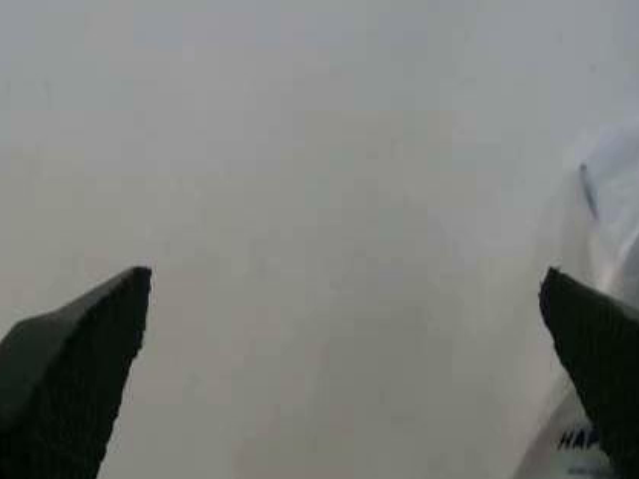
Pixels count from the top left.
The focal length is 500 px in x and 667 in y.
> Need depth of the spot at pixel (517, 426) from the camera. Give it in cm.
47.9
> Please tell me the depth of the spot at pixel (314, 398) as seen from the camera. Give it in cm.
48.3
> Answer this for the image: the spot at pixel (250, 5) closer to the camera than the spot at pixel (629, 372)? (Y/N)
N
